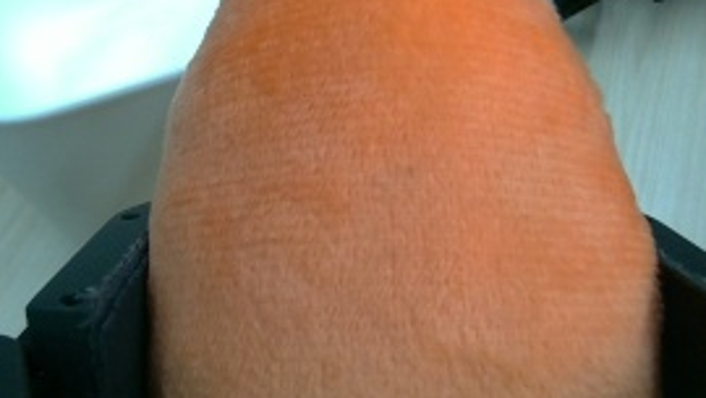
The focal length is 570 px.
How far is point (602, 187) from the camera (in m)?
0.072
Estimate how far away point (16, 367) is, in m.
0.062
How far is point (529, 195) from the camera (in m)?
0.067
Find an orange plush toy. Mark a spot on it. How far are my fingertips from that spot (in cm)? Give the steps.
Where the fingertips would meet: at (375, 237), depth ≈ 11.4 cm
Orange plush toy: at (401, 244), depth ≈ 6.4 cm
Ahead = object depth - fingertip depth = 6.4 - 11.4 = -5.0 cm
Right of the fingertips ≈ -0.1 cm
Down from the fingertips ≈ -0.2 cm
Straight-line distance = sqrt(ahead^2 + right^2 + down^2) = sqrt((-5.0)^2 + (-0.1)^2 + (-0.2)^2) = 5.0 cm
